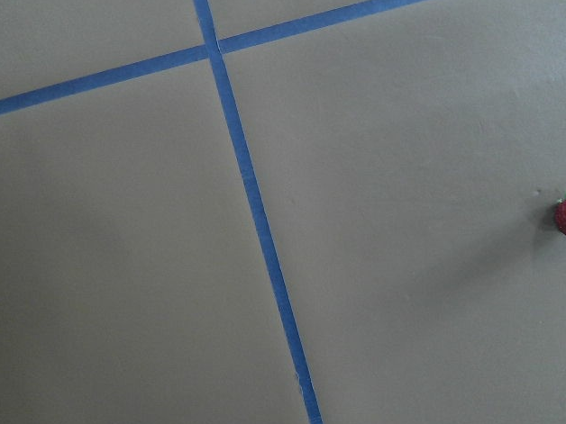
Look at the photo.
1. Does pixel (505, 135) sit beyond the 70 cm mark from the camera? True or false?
False
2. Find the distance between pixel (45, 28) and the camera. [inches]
11.5 in
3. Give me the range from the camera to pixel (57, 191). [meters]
0.305 m
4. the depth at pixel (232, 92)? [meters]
0.301 m
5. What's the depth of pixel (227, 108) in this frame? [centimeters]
30.2 cm
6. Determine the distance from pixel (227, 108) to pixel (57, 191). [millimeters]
138 mm
